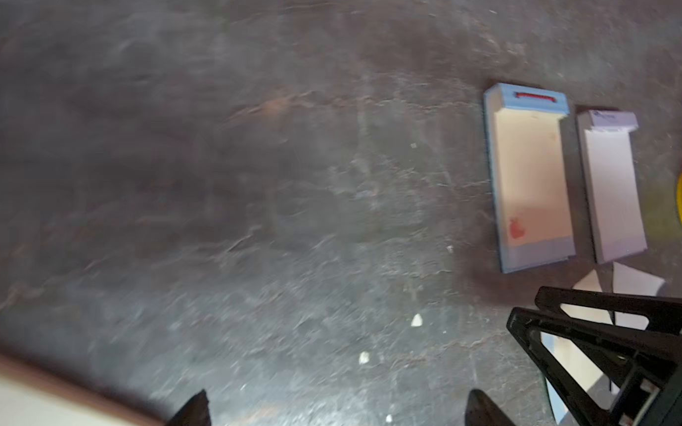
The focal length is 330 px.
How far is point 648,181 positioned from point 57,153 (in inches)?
22.83

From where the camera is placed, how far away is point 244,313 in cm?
18.6

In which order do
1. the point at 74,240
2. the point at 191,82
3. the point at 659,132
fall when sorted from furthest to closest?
the point at 659,132
the point at 191,82
the point at 74,240

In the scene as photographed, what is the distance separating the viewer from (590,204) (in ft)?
1.157

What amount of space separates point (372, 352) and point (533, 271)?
18.0cm

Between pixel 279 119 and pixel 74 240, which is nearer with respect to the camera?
pixel 74 240

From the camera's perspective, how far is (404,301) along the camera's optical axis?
236 millimetres

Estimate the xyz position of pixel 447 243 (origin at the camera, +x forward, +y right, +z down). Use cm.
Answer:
(26.0, 8.3, 2.3)

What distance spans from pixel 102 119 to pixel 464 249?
0.822ft

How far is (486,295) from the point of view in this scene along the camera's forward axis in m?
0.275

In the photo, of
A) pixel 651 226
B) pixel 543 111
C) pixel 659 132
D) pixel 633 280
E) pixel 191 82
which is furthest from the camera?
pixel 659 132

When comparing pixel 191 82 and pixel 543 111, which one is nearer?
pixel 191 82

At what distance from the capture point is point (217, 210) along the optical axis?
0.185 m

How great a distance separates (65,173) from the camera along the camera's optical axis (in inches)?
6.12

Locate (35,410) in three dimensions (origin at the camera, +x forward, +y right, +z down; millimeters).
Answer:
(133, -125, 76)

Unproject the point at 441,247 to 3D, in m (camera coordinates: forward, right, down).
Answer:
(0.257, 0.077, 0.025)

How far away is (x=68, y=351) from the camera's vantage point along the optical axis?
5.91 inches

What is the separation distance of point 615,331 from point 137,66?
0.276 m

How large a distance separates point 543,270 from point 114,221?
0.338m

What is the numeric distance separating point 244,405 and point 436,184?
19.2cm

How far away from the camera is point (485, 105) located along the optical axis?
29.4cm

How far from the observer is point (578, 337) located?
0.180 m

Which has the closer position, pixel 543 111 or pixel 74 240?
pixel 74 240
